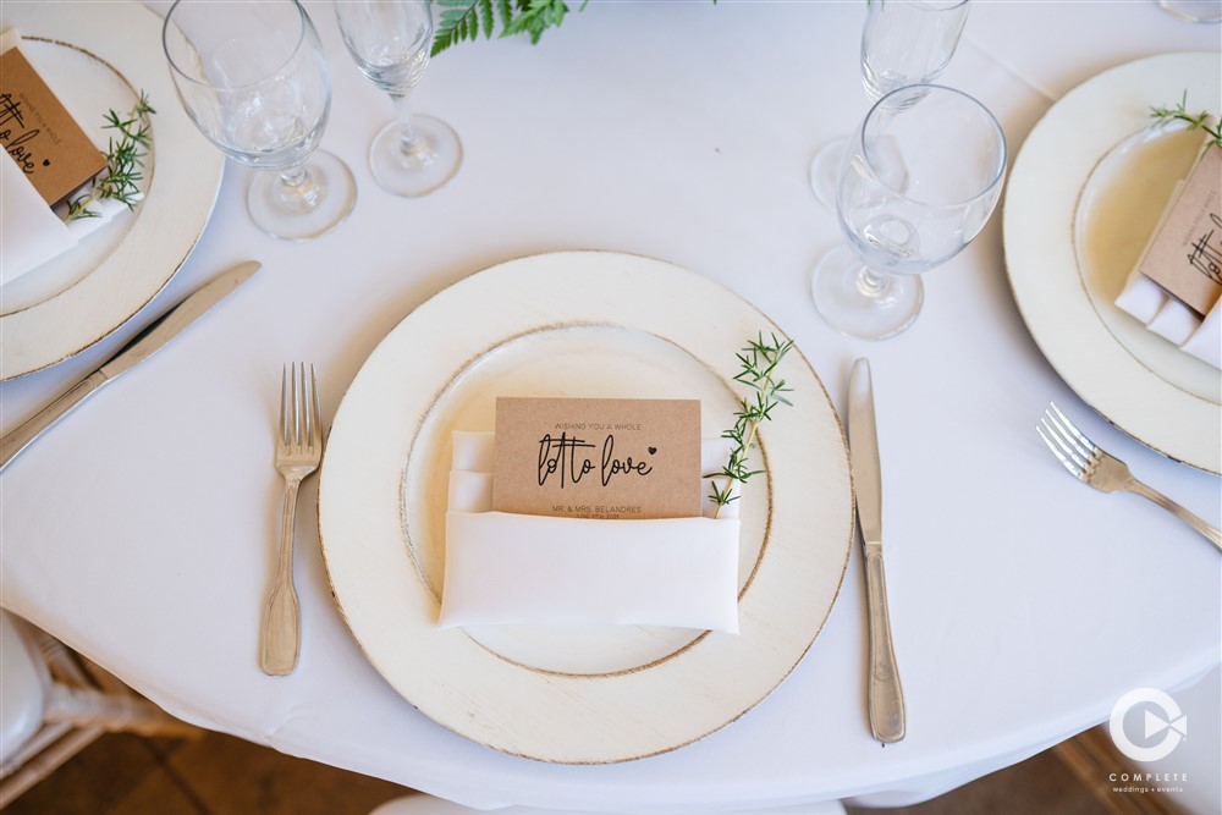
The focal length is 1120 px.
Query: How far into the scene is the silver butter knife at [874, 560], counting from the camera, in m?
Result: 0.661 metres
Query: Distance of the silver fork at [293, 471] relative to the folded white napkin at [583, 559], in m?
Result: 0.188 metres
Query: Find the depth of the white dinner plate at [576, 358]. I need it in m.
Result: 0.690 metres
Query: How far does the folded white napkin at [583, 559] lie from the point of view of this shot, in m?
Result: 0.619 metres
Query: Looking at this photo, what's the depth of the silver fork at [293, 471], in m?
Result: 0.670 metres
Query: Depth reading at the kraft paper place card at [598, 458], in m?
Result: 0.633 metres
